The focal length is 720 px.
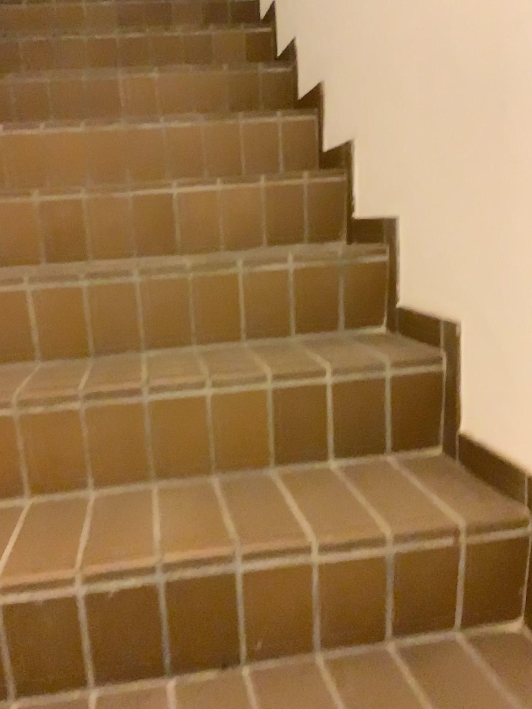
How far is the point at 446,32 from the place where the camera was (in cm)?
122

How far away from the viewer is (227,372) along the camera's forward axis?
1.26m

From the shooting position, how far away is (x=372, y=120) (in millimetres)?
1616

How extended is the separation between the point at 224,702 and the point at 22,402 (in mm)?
566

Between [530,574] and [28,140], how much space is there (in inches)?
65.2

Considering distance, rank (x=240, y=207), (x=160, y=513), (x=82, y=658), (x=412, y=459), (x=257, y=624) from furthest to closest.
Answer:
(x=240, y=207)
(x=412, y=459)
(x=160, y=513)
(x=257, y=624)
(x=82, y=658)

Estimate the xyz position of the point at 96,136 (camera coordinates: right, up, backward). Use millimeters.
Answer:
(-473, 607, -1976)

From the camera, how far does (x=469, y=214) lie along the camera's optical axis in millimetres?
1173

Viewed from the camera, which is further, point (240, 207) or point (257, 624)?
point (240, 207)

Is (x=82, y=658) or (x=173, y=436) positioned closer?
(x=82, y=658)

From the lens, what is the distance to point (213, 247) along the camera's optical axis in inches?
66.6

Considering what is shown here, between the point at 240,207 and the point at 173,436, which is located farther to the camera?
the point at 240,207

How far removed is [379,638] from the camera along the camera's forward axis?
3.44ft

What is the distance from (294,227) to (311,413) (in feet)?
1.98

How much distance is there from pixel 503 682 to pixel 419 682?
4.3 inches

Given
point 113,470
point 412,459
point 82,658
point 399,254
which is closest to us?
point 82,658

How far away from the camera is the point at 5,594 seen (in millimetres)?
954

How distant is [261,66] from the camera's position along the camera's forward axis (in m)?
2.31

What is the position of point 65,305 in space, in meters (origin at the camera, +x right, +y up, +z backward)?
(-0.41, 0.10, -1.45)

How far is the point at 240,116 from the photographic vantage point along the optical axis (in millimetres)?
2028

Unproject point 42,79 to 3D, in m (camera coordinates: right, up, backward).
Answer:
(-0.71, 0.87, -2.24)

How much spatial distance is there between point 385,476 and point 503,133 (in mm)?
569

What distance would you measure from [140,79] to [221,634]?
1752mm
